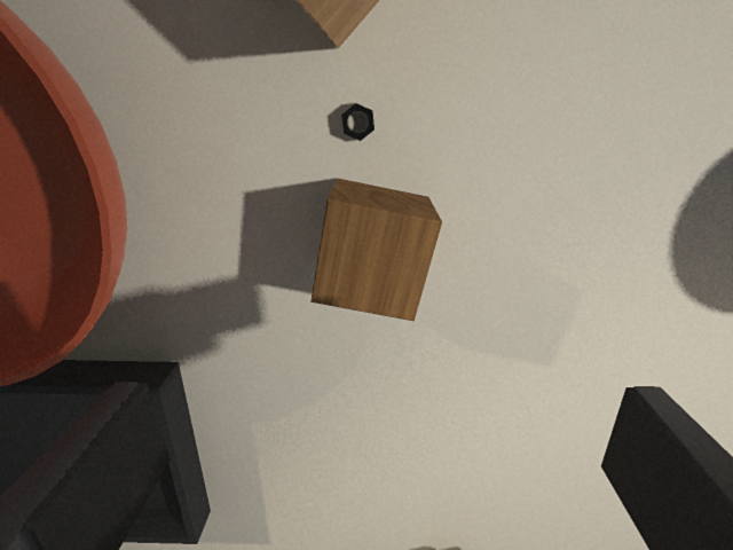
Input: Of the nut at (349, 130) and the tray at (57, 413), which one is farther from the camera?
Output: The tray.
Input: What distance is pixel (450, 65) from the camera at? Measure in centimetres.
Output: About 16.2 centimetres.
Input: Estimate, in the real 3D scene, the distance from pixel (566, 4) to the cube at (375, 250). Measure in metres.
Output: About 0.118 metres.
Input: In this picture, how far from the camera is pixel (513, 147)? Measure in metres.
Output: About 0.174 metres.
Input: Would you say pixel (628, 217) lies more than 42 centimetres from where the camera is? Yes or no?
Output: No.
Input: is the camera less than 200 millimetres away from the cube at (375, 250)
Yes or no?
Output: Yes.
